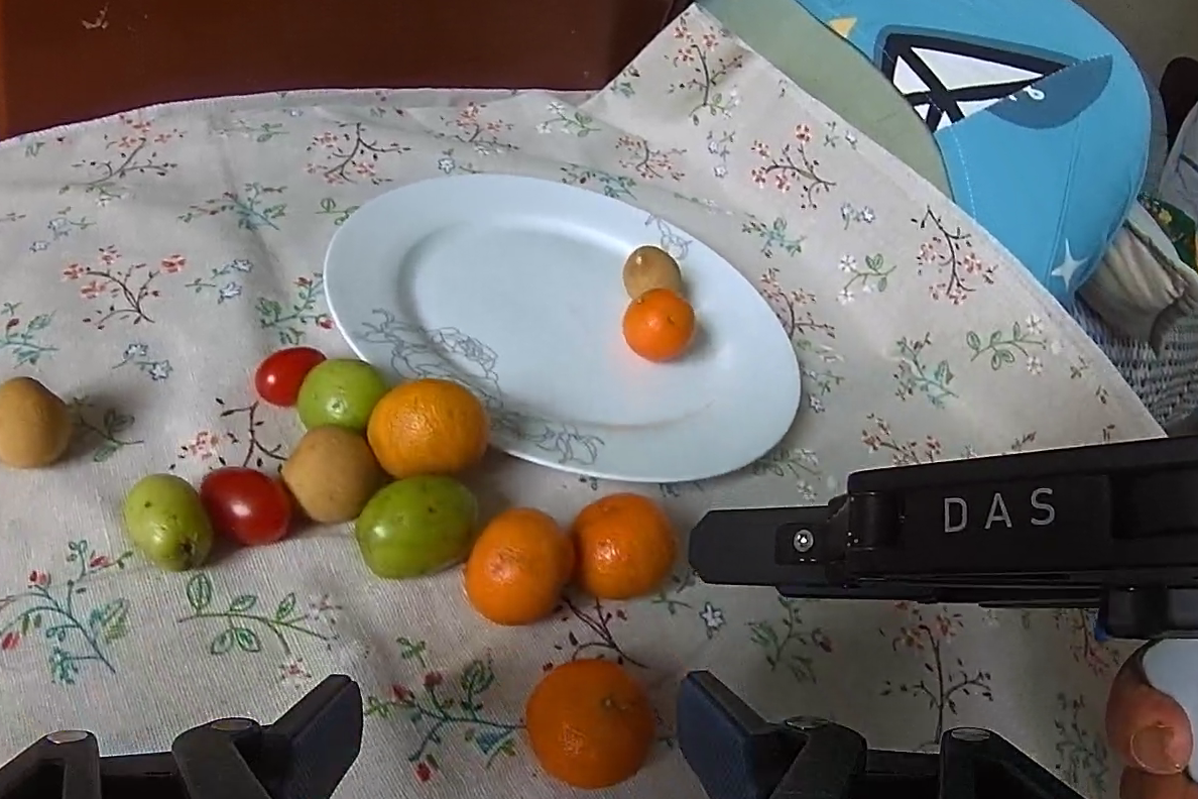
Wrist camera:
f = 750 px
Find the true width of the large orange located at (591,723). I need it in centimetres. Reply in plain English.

Measured across, the large orange located at (591,723) comes to 3.1 cm.

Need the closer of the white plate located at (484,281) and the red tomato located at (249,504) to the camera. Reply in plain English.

When the white plate located at (484,281) and the red tomato located at (249,504) are compared by distance to the camera, the closer is the red tomato.

